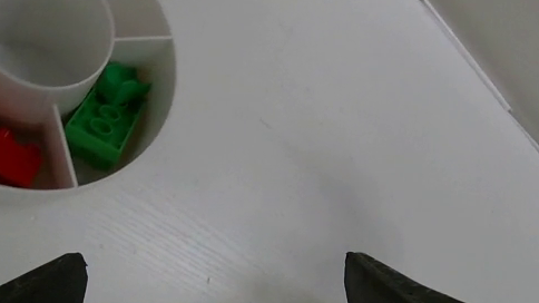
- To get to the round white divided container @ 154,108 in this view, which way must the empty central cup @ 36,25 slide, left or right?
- Right
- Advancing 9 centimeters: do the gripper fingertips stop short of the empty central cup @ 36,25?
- Yes
